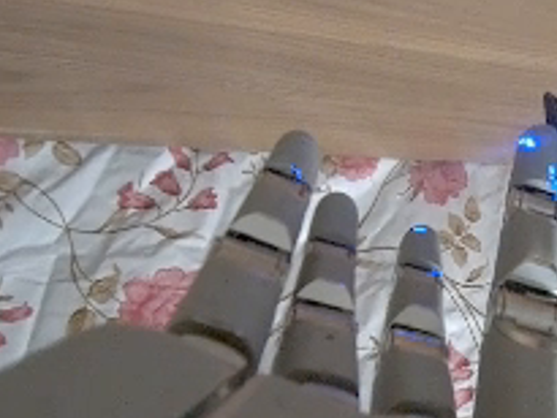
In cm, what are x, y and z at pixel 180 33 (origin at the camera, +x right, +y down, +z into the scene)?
(-5.4, -10.2, 45.3)

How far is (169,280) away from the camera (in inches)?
21.67

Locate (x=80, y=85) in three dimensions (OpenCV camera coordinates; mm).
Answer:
(-124, -76, 510)

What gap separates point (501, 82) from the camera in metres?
0.479

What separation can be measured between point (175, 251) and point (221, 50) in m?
0.169

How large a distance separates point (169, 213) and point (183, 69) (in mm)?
129

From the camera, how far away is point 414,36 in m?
0.434

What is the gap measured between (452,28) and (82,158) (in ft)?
1.046

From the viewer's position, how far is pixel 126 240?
0.563 m

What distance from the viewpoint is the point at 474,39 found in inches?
17.01

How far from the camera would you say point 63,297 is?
54.5 centimetres

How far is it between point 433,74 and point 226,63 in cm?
14.7

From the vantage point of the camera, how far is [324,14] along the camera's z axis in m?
0.424

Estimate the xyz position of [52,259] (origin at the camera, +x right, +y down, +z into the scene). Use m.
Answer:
(-0.159, 0.039, 0.556)

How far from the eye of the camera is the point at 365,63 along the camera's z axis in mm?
467

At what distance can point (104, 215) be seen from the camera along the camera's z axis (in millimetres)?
570

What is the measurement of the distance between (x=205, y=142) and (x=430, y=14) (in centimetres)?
23.5
